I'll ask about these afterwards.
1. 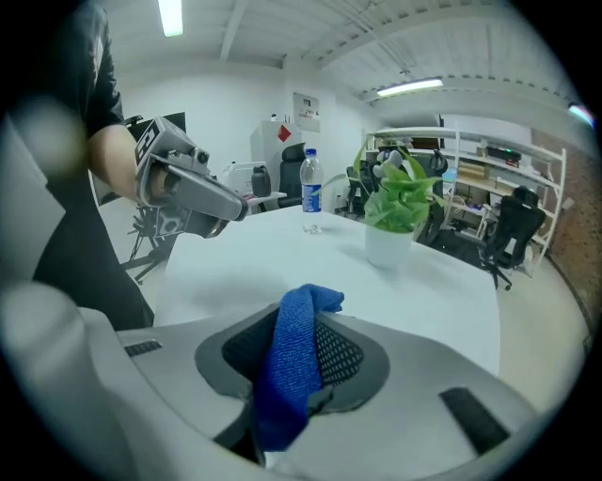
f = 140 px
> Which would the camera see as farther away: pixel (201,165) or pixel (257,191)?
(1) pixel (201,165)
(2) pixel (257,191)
2
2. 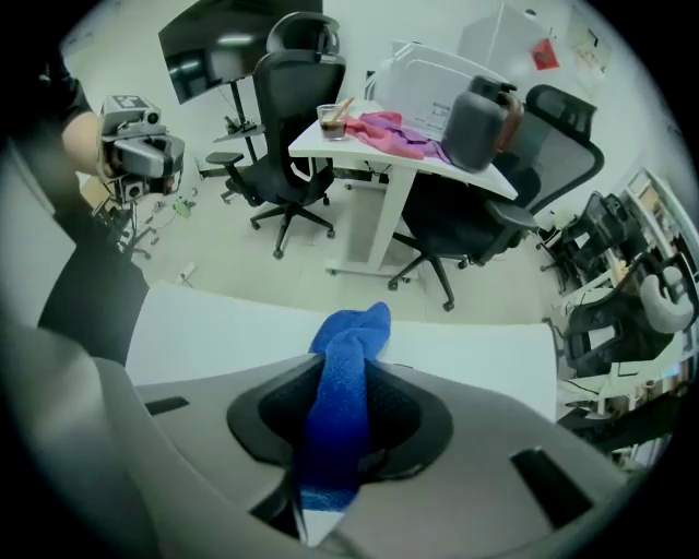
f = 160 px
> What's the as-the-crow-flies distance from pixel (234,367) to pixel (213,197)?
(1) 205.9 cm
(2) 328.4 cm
1
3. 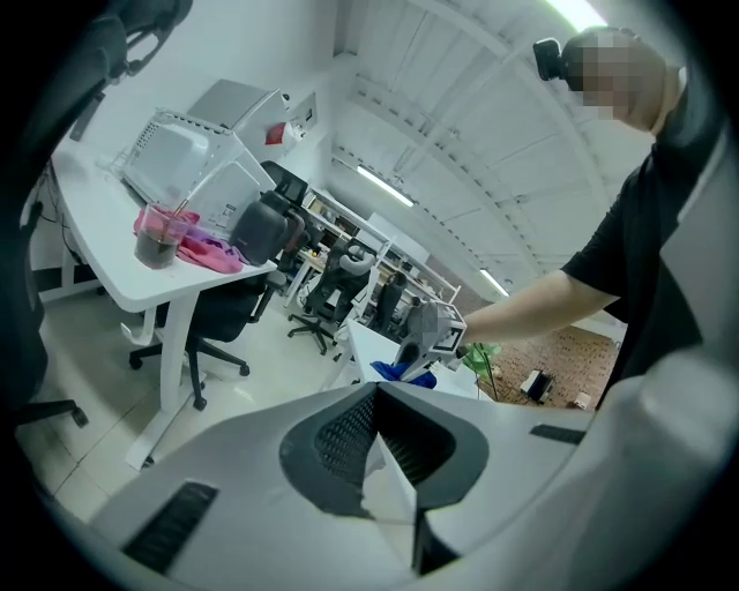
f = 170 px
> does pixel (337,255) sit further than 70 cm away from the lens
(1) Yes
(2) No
1
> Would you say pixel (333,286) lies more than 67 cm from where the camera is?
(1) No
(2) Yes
2
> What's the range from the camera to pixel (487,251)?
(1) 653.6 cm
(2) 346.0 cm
2
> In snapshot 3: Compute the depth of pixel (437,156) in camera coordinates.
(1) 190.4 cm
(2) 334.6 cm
1
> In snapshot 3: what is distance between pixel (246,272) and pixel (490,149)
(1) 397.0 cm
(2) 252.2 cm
2
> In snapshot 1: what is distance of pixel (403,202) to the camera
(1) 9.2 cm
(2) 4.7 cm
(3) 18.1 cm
3
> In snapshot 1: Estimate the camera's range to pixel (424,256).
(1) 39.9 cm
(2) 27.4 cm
2
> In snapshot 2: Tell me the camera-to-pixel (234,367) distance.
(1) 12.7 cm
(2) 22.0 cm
1
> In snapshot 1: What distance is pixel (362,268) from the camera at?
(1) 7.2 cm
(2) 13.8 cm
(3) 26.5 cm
3
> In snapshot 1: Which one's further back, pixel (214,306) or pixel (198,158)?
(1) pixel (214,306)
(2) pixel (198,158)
1
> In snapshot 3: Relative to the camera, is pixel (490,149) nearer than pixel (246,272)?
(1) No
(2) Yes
1
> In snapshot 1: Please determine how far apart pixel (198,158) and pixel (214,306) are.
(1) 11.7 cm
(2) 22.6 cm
2
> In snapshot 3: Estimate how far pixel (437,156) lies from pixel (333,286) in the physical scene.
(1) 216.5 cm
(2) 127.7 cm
1
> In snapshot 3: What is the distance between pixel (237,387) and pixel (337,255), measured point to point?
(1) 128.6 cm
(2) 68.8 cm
1
